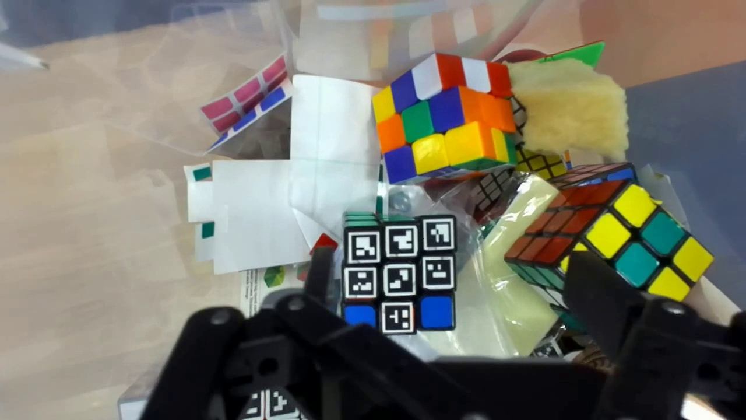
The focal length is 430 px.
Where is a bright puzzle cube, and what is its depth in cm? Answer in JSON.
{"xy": [444, 108], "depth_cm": 21.1}
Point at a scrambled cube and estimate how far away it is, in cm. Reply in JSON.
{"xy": [586, 174], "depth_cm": 25.5}
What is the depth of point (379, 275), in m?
0.20
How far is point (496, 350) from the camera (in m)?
0.23
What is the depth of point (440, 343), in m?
0.22
